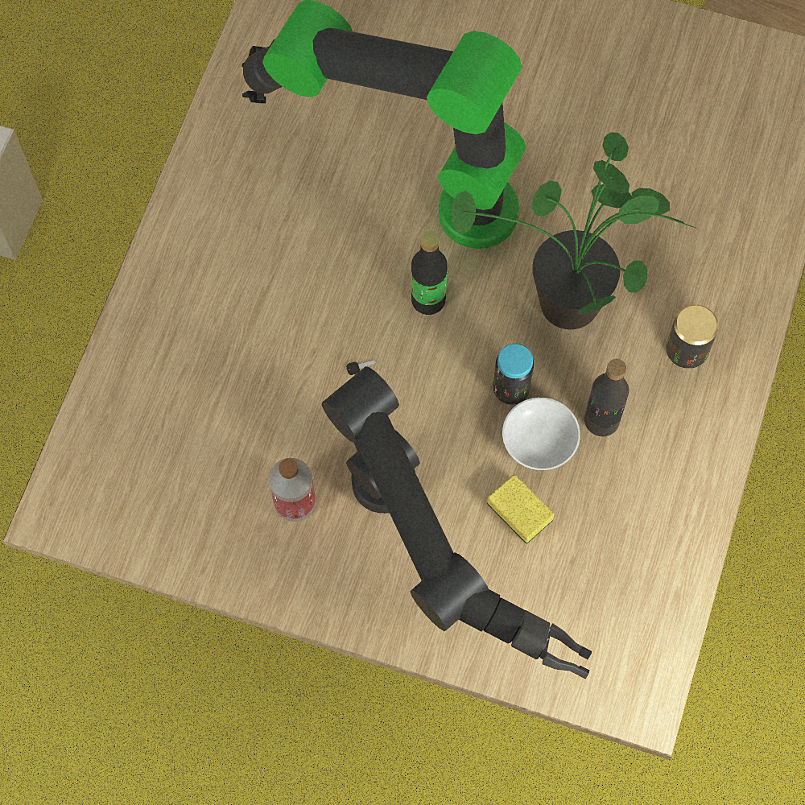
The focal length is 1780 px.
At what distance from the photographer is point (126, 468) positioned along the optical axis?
2.986 meters

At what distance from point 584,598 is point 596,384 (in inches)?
13.80

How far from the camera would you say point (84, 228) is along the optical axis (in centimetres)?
406.2

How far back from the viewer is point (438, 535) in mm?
2676

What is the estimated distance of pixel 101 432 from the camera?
3011mm

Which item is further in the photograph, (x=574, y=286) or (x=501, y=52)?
(x=574, y=286)

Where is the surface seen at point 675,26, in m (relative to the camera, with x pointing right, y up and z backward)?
(0.508, 0.700, -3.304)

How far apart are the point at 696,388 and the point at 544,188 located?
48.7cm

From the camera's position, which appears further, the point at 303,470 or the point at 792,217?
the point at 792,217

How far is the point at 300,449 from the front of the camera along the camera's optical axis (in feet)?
9.836

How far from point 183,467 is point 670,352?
0.849 metres

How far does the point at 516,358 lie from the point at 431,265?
0.683ft

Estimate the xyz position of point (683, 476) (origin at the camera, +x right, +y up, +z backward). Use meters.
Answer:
(0.471, -0.123, -2.977)

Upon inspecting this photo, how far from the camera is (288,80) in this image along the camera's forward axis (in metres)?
2.944

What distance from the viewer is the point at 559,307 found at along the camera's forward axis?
295.5 cm

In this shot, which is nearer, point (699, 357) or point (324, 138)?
point (699, 357)

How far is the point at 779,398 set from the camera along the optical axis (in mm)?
3901
